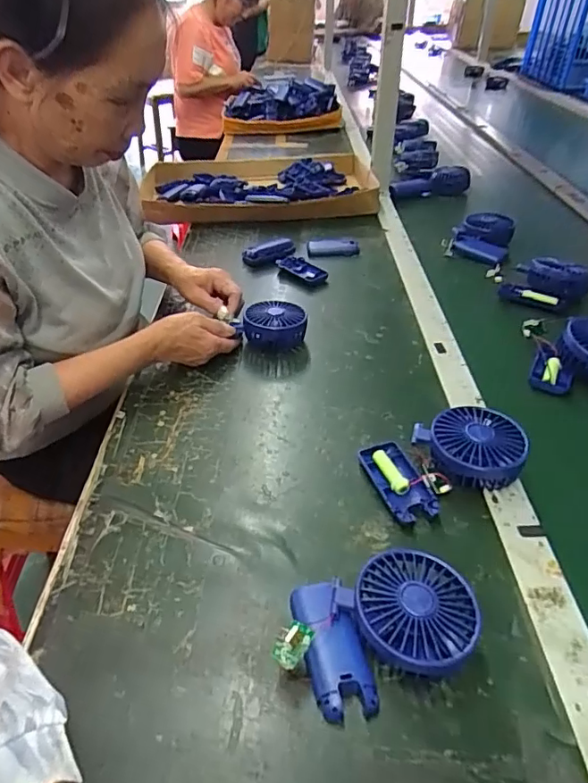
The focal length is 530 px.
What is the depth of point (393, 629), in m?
0.38
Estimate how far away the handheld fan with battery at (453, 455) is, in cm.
53.6
